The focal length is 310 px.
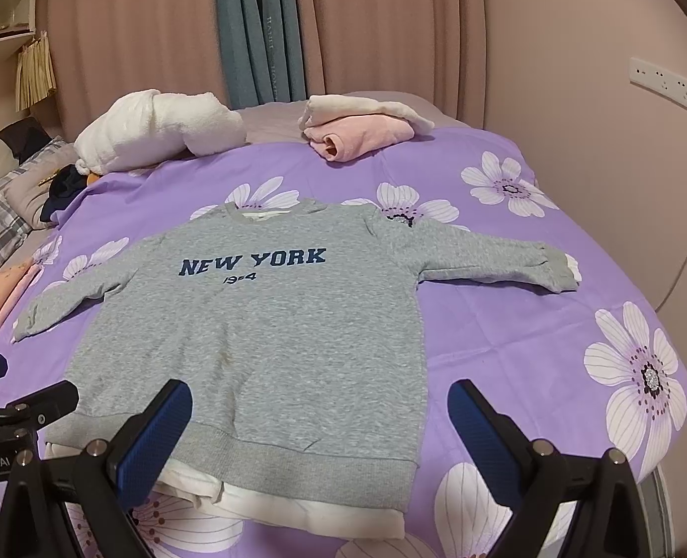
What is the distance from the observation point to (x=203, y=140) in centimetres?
57.6

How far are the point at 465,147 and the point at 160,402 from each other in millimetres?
740

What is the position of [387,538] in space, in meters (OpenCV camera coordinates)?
(0.034, 0.178, 0.152)

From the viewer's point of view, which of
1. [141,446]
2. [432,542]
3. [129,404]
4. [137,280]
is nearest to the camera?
[141,446]

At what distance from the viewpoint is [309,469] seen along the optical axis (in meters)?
0.189

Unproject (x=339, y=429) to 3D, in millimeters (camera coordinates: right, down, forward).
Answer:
(-2, 116, 216)

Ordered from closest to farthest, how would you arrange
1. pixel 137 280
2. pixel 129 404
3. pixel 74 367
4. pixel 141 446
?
pixel 141 446 < pixel 129 404 < pixel 74 367 < pixel 137 280

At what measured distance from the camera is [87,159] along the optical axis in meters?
0.557

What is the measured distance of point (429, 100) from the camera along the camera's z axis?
125.3 centimetres

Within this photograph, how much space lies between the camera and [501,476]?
0.217 feet

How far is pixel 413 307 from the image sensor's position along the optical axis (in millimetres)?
313

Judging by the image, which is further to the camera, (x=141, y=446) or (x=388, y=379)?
(x=388, y=379)

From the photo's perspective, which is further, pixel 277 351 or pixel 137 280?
pixel 137 280

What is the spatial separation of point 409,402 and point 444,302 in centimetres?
14.0

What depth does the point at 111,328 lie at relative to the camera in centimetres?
30.7

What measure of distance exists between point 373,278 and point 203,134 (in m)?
0.505

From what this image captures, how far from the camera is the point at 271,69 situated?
1110 mm

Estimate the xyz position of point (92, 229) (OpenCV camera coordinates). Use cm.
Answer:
(-57.9, -12.7, 52.4)

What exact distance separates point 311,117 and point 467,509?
0.704m

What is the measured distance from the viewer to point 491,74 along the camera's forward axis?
1.134 metres

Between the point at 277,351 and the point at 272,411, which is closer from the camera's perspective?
the point at 272,411

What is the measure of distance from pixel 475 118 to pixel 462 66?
10.84 inches

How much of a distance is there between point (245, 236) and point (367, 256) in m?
0.201
